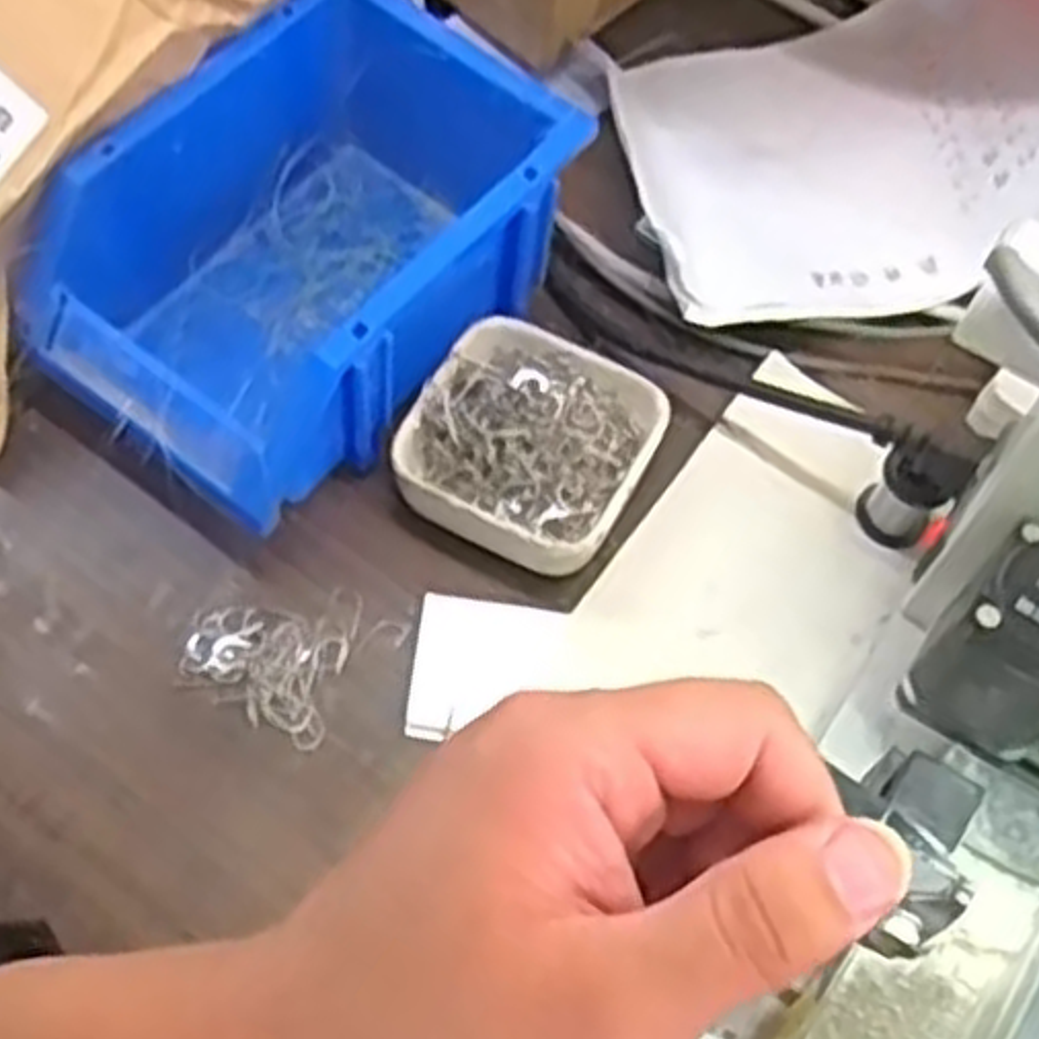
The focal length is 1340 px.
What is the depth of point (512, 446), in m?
0.468
